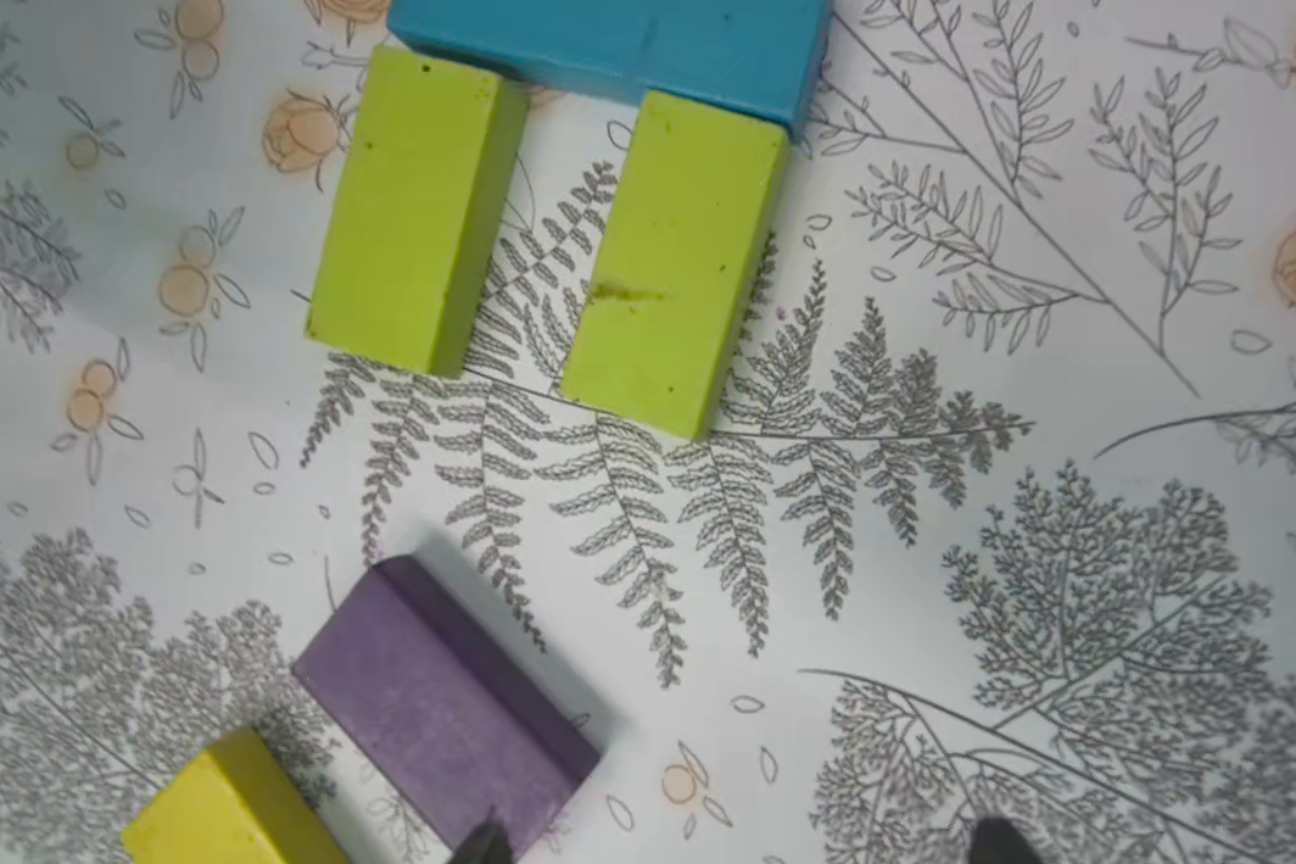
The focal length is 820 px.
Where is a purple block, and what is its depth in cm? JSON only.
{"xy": [406, 669], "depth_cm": 16.8}
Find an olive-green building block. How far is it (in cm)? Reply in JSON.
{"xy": [439, 126], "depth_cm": 17.0}
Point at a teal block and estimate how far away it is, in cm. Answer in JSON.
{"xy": [576, 4], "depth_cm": 16.7}
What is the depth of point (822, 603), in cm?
17.0
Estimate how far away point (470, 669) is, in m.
0.168
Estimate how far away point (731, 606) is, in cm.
17.2
